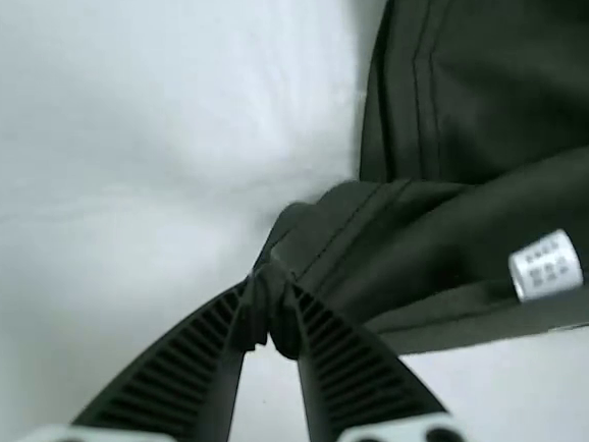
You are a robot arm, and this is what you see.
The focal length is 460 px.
Question: Find the real distance, not the image one, between pixel (x=172, y=36) and pixel (x=308, y=45).
Answer: 4.7 cm.

Question: What's the depth to pixel (x=172, y=36)?
Answer: 16.2 cm.

Question: Guess how far pixel (x=10, y=320) is from the lens.
Answer: 20.1 cm.

Question: Any idea how far pixel (x=346, y=366) is from pixel (x=10, y=320)?
Answer: 17.3 cm.

Question: How far apart are pixel (x=179, y=411) and pixel (x=283, y=211) in real space, point to point?
Answer: 10.3 cm.

